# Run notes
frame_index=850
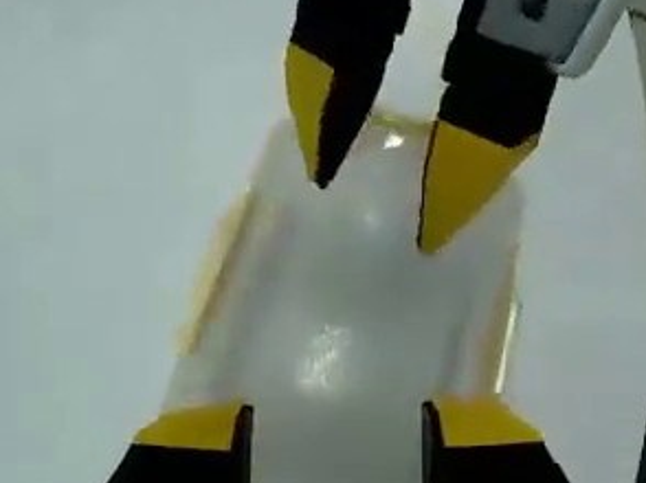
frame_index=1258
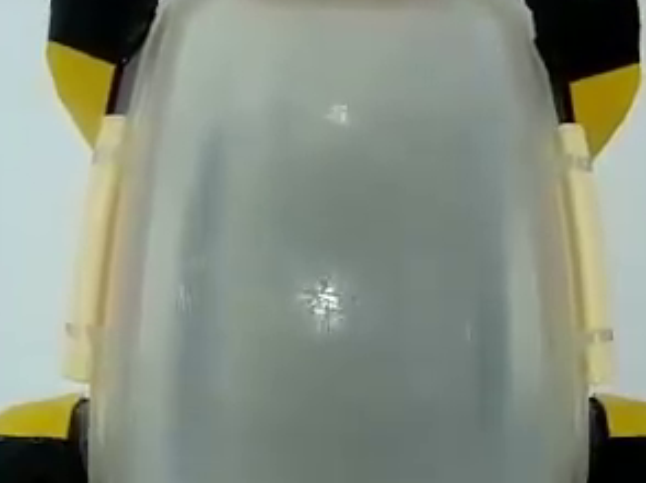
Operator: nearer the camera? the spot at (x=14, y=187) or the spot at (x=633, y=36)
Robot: The spot at (x=633, y=36)
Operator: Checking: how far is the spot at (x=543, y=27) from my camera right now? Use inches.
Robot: 3.6 inches
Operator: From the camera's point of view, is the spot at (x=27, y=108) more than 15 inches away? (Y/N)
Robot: N
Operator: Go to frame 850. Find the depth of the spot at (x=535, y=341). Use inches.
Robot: 8.9 inches
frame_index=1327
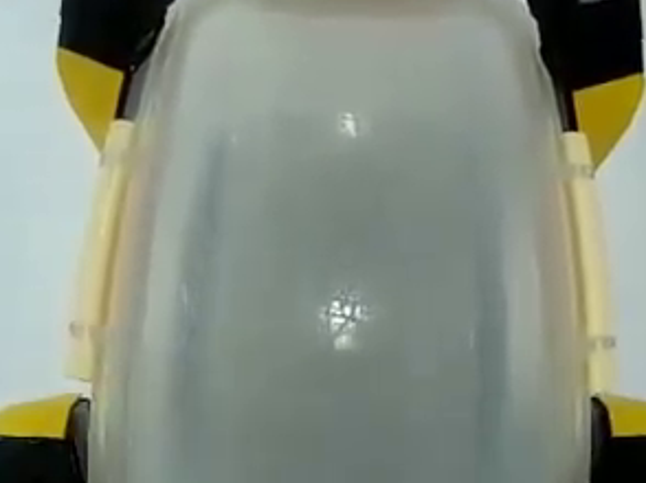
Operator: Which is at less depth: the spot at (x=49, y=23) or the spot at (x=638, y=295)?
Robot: The spot at (x=638, y=295)
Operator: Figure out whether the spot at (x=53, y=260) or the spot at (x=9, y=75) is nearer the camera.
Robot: The spot at (x=53, y=260)
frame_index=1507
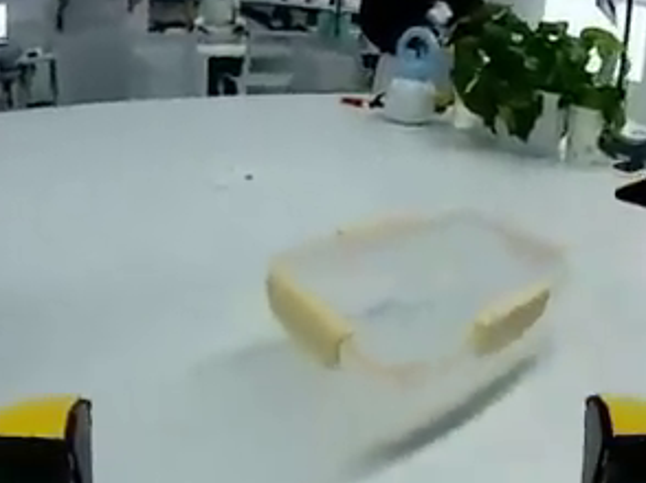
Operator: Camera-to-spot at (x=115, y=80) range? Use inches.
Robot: 81.4 inches
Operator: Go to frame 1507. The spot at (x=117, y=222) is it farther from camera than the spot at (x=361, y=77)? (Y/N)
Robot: N
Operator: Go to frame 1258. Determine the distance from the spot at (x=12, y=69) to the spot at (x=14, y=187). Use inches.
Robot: 2.8 inches
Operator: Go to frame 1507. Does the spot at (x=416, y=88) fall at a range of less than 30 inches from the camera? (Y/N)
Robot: N
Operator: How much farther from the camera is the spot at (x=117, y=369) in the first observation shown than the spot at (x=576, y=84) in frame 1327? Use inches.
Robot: 4.8 inches
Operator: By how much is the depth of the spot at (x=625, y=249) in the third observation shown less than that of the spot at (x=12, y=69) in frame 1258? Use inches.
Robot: 1.2 inches
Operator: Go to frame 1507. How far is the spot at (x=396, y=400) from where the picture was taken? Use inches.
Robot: 10.0 inches
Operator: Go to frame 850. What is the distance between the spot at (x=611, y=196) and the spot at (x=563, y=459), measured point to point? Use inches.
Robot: 6.6 inches
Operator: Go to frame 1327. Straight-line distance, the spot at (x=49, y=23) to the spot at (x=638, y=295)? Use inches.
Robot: 12.9 inches
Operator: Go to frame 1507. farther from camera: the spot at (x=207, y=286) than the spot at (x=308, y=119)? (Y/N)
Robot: N
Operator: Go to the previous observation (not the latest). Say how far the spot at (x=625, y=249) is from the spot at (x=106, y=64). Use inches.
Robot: 7.8 inches
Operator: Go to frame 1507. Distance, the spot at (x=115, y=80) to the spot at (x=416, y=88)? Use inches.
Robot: 68.5 inches
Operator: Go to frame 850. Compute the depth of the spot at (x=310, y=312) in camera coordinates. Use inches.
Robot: 9.2 inches
